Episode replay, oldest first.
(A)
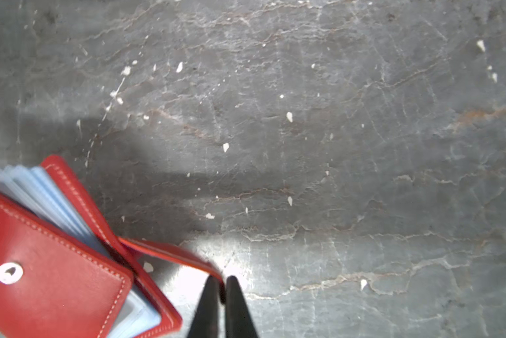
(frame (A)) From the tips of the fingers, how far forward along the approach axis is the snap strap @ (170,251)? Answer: 4.7 cm.
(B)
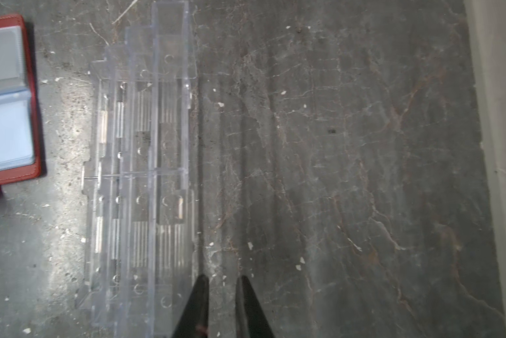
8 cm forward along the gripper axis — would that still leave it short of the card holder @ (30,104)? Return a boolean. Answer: true
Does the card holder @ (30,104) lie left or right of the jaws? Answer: Left!
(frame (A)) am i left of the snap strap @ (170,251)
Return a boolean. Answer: false
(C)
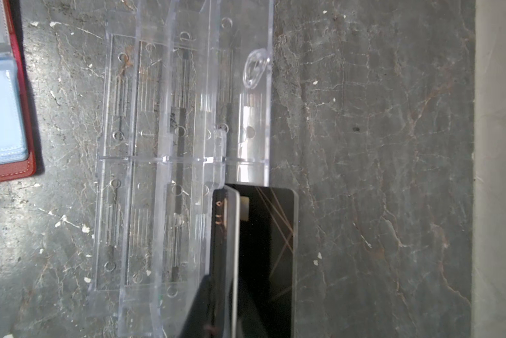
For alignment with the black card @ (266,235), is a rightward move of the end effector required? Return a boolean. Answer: true
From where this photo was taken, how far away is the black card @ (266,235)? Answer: Roughly 10.0 cm.
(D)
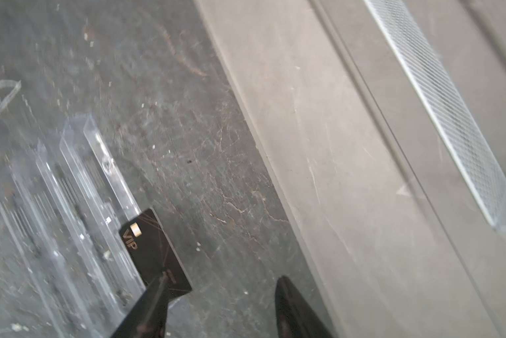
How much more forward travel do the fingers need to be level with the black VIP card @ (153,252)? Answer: About 9.7 cm, forward only.
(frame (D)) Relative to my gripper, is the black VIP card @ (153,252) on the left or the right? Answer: For the black VIP card @ (153,252), it's left.
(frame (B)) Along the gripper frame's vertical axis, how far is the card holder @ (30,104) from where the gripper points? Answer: The card holder @ (30,104) is 3.3 cm up.
